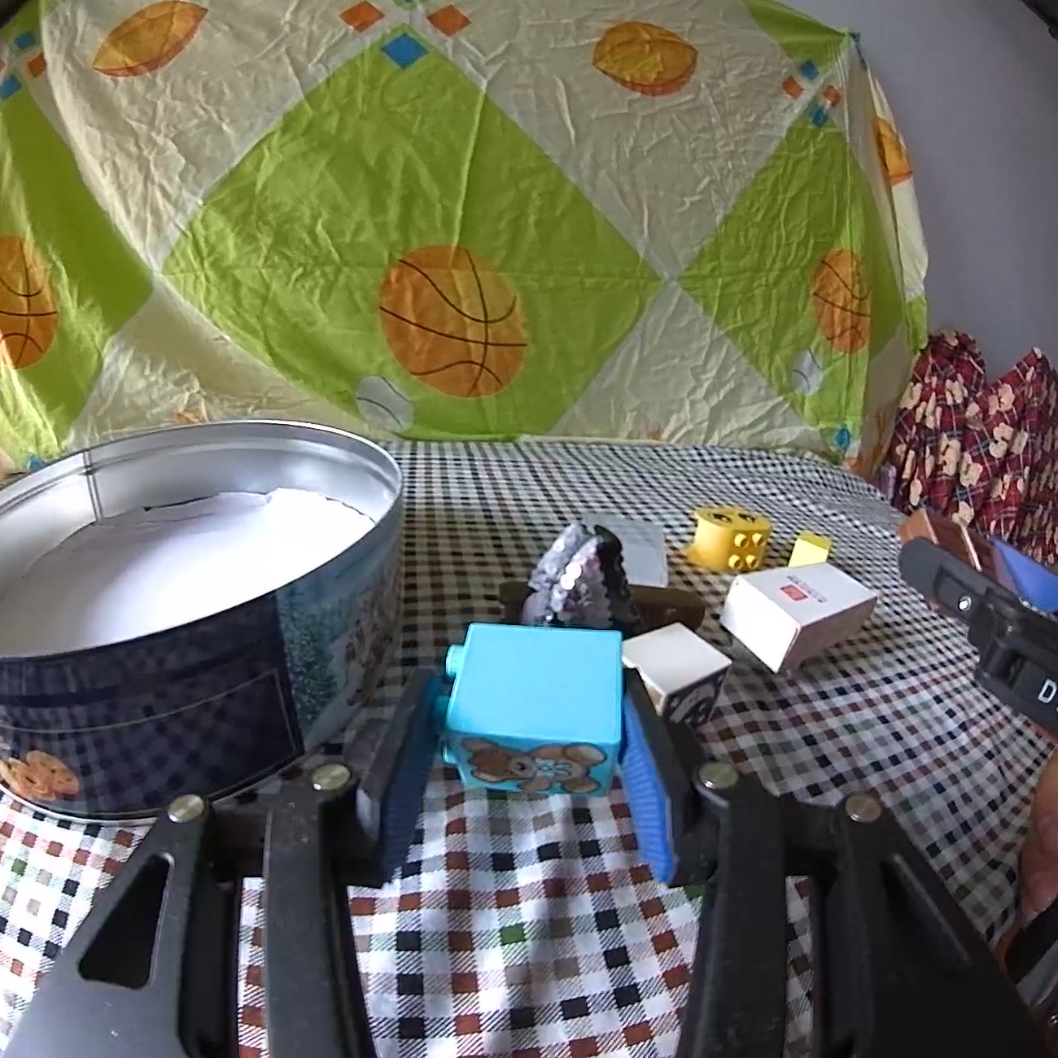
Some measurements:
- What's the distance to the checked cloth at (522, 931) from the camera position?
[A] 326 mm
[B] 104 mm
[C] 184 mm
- B
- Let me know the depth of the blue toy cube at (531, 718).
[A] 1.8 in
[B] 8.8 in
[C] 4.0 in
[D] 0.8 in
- C
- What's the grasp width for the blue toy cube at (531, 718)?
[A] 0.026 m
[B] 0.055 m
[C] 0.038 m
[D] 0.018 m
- C
